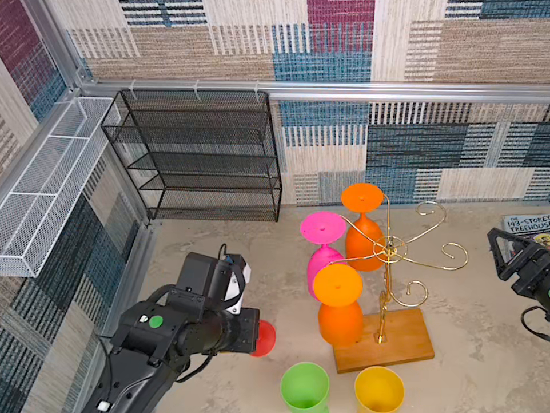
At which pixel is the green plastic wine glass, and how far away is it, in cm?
(305, 386), 79.3 cm
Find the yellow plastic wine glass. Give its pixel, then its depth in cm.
(379, 390), 79.2 cm
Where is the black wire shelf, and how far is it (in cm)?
(192, 155), 112.5 cm
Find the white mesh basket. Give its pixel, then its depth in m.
(19, 235), 0.720 m
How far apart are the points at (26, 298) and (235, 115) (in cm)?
58.0
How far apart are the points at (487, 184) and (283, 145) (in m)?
0.585
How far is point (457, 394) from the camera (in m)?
0.893
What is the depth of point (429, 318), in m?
1.000
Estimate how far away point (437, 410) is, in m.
0.880
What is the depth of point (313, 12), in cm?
85.6
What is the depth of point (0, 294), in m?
0.738
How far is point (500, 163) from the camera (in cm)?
118.3
